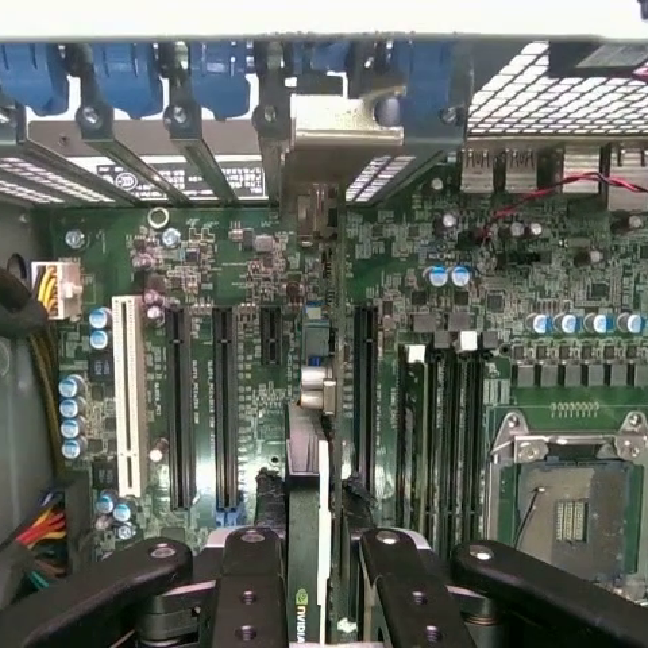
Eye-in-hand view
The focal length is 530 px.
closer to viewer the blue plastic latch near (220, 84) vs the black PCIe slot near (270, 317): The blue plastic latch
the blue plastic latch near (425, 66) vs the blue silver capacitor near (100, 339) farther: The blue silver capacitor
